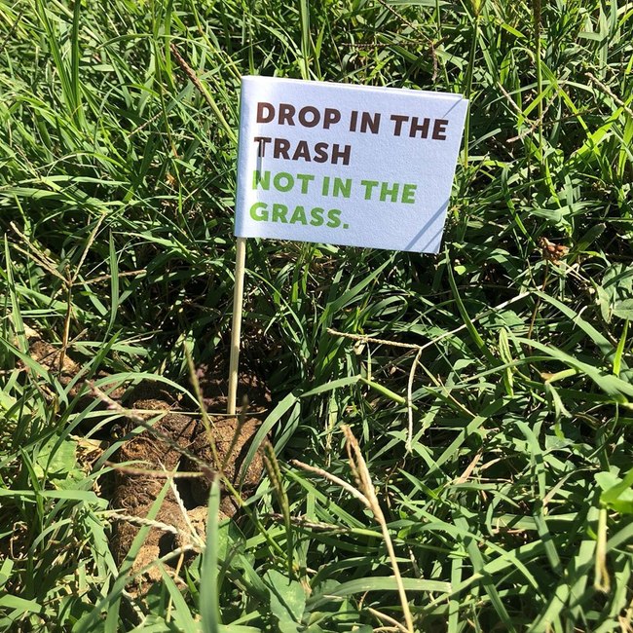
From where this photo was taken, how far away is the flag sign?
Answer:
0.282 meters.
What depth would a depth sensor at the camera report for the wooden stick?
Answer:
0.301 meters.
Find the depth of the brown dog waste pile.
Answer:
0.312 meters.
Need the farther of point (291, 211) and point (334, 16) from the camera.
Answer:
Point (334, 16).
Measure the straight-line distance from point (334, 16) to the brown dog waste pile at (171, 457).
Answer:
0.187 meters.
how far away is point (372, 159) from the camera in this shot
Answer:
0.282 meters.
Using depth, how far is the flag sign at (346, 163) from the wooden stick at (236, 319)?
Answer:
0.060 meters.
What's the depth to point (450, 315)?
Answer:
0.320 meters.
